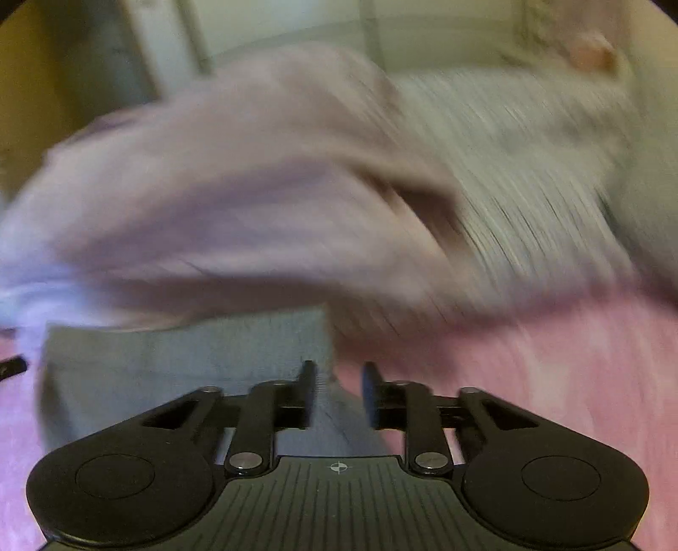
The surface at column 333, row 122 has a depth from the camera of 23.6 cm.
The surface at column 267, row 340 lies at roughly 36.9 cm from the camera.
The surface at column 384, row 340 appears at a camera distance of 33.8 cm.
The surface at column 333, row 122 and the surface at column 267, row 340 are 25.1 cm apart.
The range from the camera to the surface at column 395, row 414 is 9.1 cm.
